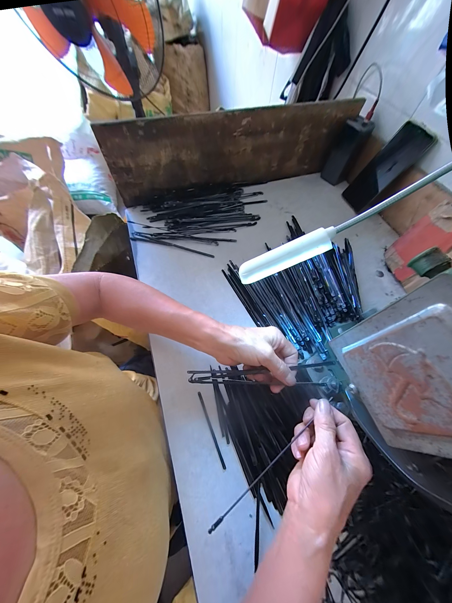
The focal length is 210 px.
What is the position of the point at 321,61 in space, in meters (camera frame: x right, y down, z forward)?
(0.229, -0.575, 0.491)

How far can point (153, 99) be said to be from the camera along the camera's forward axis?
1.155 meters

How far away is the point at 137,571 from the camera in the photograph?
161 mm

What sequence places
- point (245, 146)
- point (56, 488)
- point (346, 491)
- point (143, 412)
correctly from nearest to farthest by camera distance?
point (56, 488) < point (346, 491) < point (143, 412) < point (245, 146)

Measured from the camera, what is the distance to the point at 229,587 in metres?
0.218

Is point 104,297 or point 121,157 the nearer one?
point 104,297

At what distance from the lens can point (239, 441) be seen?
10.98 inches

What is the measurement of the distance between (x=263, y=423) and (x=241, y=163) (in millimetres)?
537

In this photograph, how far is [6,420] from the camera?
14.2 cm

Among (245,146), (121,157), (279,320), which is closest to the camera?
(279,320)

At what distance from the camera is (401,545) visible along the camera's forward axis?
227 mm

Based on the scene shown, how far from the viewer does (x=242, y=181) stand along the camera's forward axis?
0.525 meters

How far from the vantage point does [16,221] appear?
2.168 ft

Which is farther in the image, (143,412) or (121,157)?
(121,157)

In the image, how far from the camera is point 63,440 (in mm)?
163

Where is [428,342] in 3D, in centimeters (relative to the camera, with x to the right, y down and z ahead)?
(10.8, 2.2, 11.0)

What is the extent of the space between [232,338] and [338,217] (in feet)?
1.385

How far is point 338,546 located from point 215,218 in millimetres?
550

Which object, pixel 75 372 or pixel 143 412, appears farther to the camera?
pixel 143 412

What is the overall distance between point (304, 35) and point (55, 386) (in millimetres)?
868

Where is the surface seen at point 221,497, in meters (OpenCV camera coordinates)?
(-0.006, 0.242, 0.254)

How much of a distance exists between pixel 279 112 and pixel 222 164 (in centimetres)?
15.2

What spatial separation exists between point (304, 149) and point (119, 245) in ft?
1.770
